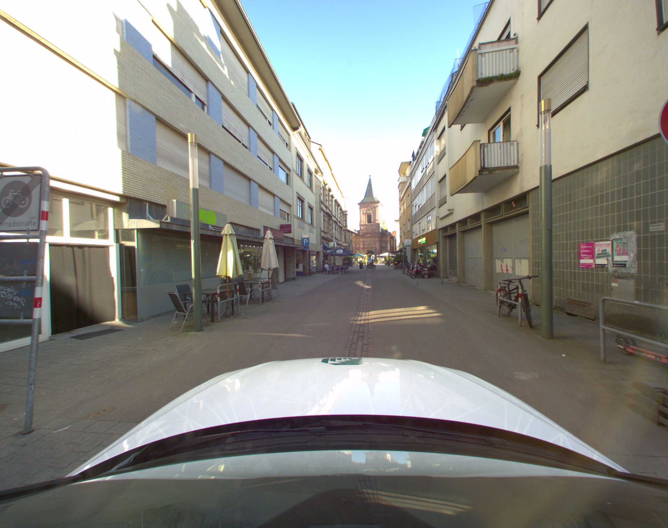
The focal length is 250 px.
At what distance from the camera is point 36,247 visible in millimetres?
4905

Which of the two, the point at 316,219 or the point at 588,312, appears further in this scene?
the point at 316,219

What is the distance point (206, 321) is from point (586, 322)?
8.96 m

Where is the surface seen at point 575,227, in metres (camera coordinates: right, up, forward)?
(6.02, 0.88, 6.35)

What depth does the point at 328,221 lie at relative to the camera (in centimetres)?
3818

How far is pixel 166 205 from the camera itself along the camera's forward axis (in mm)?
7498

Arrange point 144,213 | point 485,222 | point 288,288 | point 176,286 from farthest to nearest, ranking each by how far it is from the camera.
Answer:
point 288,288, point 485,222, point 176,286, point 144,213

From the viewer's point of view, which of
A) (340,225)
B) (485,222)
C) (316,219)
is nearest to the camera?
(485,222)

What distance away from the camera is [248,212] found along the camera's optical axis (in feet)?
41.9

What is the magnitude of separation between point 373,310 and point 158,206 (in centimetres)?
717

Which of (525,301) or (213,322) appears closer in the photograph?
(525,301)

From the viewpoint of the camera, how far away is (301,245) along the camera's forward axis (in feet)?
74.6

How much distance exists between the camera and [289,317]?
6848 millimetres

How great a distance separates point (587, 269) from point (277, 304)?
890 cm

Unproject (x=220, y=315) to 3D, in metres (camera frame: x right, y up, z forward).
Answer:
(-3.44, -1.52, 7.28)

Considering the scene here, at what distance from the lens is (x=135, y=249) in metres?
6.48

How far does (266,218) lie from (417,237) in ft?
58.8

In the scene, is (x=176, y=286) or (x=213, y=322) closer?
(x=213, y=322)

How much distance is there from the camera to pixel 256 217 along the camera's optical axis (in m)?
13.5

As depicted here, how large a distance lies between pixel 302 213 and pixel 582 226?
20.6 metres

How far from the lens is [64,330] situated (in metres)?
5.36

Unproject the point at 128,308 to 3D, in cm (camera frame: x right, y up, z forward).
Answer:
(-560, -121, 665)

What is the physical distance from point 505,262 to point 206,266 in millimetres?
12114
